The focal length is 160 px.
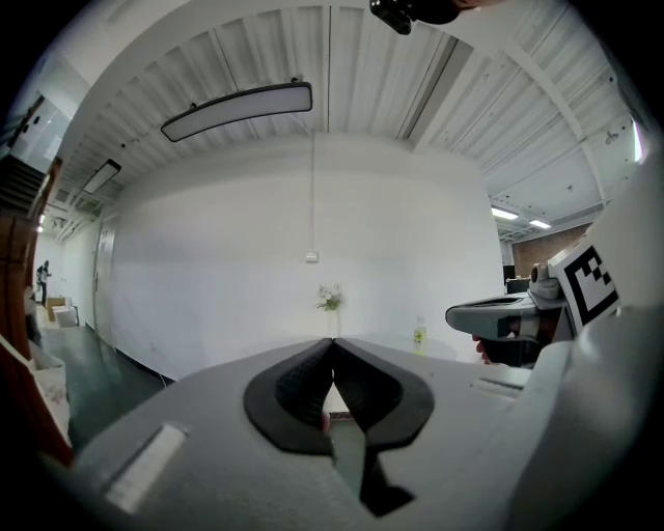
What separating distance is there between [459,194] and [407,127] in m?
0.84

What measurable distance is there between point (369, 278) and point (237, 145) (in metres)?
1.81

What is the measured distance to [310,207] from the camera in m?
1.14

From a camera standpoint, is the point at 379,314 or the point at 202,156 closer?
the point at 379,314

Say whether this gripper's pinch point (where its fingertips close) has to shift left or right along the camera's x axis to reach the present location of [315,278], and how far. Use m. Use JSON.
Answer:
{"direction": "left", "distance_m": 0.119}

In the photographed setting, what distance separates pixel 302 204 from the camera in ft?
3.76

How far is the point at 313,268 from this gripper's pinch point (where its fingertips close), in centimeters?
98.9

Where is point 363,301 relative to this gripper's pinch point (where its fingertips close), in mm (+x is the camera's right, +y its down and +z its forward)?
(215, 198, 959)

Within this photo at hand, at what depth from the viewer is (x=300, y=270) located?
1085mm

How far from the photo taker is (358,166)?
120.5 centimetres

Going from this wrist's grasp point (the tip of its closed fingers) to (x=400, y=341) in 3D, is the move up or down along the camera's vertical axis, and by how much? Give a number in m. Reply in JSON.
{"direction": "down", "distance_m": 0.512}

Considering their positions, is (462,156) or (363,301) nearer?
(363,301)

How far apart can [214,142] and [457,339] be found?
117.71 inches

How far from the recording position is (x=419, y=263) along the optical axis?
1.11 meters

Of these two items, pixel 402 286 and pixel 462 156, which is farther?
pixel 462 156

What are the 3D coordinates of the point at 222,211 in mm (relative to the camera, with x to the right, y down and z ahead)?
(-919, -460, 1123)

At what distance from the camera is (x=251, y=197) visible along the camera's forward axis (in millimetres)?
1143

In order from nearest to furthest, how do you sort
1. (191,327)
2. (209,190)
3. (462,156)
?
(191,327), (209,190), (462,156)

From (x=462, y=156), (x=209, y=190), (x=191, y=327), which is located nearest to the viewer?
(x=191, y=327)

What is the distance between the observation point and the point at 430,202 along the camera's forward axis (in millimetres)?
1183

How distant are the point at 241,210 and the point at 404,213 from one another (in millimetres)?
1316

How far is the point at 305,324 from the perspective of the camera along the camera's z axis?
1.04m

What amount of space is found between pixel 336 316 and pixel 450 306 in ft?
3.10

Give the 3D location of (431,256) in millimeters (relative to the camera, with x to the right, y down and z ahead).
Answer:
(787, -70, 1120)

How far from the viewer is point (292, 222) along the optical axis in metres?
1.12

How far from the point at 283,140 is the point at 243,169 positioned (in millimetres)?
478

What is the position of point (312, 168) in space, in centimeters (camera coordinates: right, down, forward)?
(-16.0, -82.0, 119.1)
